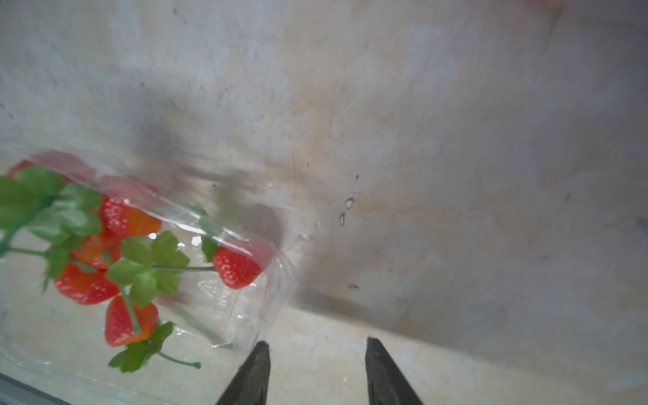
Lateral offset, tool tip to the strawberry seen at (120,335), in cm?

Roughly 8.8 cm left.

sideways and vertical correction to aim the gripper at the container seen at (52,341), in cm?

Slide 20.0 cm left and 6.7 cm down.

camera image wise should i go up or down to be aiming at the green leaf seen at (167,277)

Head up to aim at the green leaf seen at (167,277).

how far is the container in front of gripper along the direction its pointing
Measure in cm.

4.6 cm ahead.

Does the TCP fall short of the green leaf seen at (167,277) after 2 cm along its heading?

no

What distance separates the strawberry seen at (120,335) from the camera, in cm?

That's 9.8 cm.

